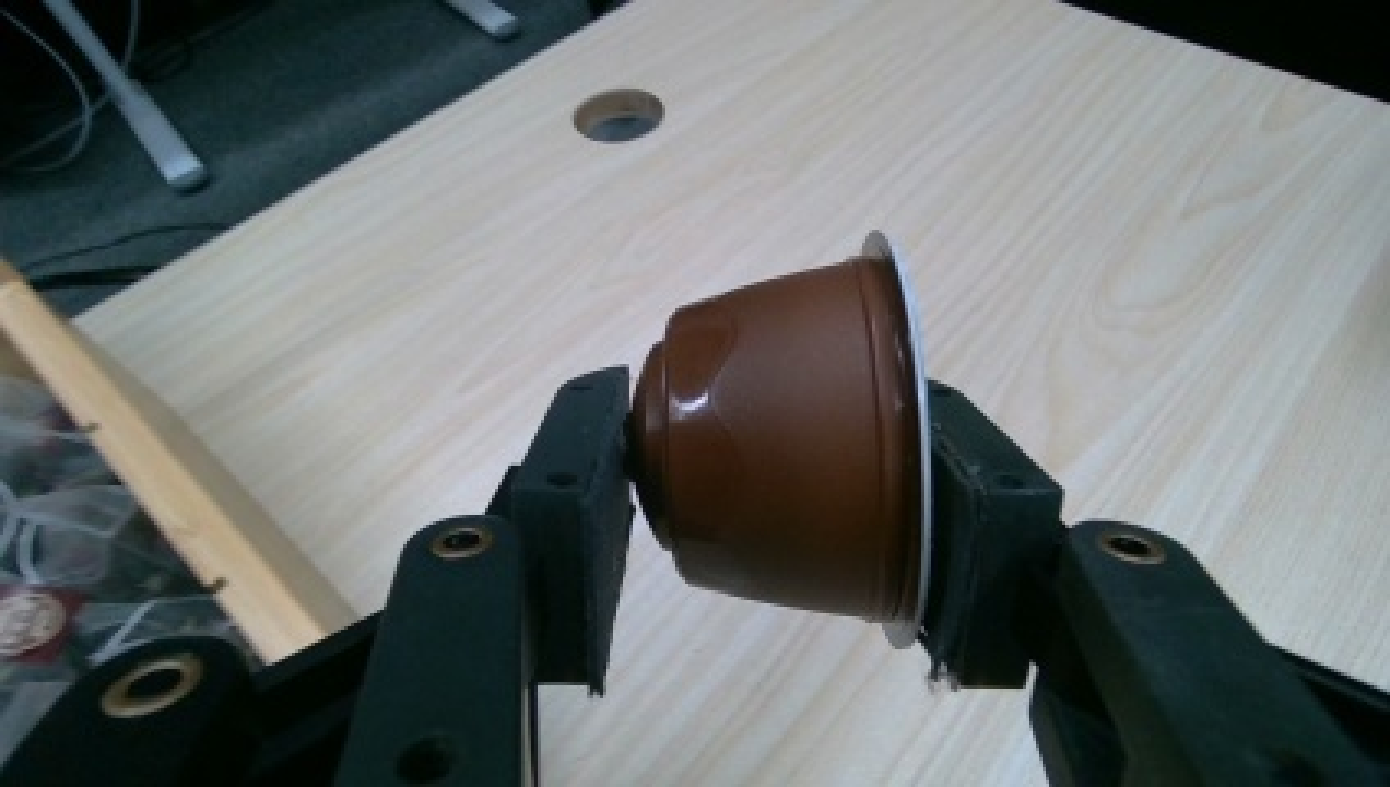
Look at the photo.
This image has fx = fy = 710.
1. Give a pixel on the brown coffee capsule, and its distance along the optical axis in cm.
785,450, 8.4 cm
